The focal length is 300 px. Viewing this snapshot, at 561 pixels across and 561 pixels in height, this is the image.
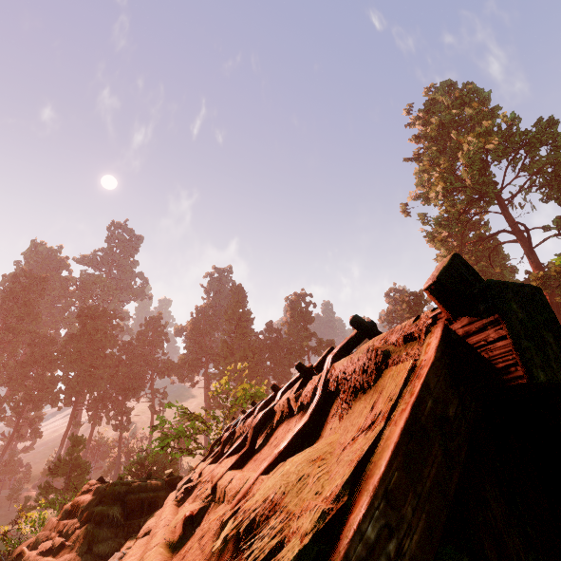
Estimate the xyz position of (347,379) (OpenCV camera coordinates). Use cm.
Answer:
(54, 80, 245)

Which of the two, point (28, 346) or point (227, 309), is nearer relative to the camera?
point (28, 346)

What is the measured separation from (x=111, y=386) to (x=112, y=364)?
13.8ft

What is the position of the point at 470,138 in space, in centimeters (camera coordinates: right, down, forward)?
(2089, -1563, 3250)

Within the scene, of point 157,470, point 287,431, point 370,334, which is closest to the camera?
point 370,334

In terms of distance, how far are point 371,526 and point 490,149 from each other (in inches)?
1569

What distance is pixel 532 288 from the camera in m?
1.69

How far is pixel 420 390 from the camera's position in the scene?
5.30 ft

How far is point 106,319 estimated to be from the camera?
58095 millimetres

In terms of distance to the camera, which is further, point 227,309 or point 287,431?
point 227,309

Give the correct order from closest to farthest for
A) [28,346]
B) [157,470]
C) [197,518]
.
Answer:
[197,518]
[157,470]
[28,346]

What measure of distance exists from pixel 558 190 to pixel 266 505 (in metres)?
37.7

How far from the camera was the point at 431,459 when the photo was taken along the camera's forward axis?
1431 mm

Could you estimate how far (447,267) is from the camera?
1886 mm

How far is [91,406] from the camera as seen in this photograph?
50.8m

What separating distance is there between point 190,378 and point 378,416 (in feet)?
210

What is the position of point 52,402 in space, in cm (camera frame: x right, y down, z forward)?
(-3594, 1921, 4945)

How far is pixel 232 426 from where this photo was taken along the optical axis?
372 inches

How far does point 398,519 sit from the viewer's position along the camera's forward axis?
1.27 metres

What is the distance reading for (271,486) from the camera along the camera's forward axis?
1826 mm

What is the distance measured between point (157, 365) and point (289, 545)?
61.1m

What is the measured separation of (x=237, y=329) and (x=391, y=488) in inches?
2362
